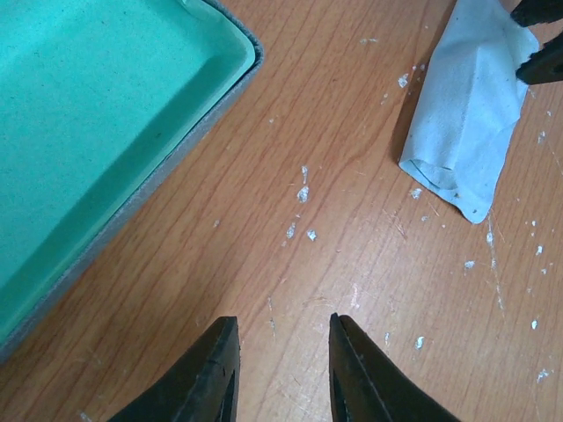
1. How far from the camera would you say the spot at <524, 337> is? Report lengths in centimeters. Digits only.
17.9
2. Can you tell if the spot at <508, 301> is closer to the camera than the spot at <332, 271>? Reply YES or NO.
NO
3. what's the real distance the spot at <23, 52> to the spot at <24, 177>
Report lengths in centimeters. Digits only.
4.0
4. How far away from the viewer does the spot at <72, 383> sit? Report lengths in centimeters. Digits only.
10.3
5. what depth is the spot at <24, 177> at
Report lengths in centimeters. Digits only.
10.3
6. I wonder if the spot at <23, 52> is further away from the camera than the spot at <337, 69>. Reply YES or NO.
NO
7. Can you measure the spot at <508, 301> to the spot at <337, 69>? Report lengths in centimeters. Digits only.
14.6
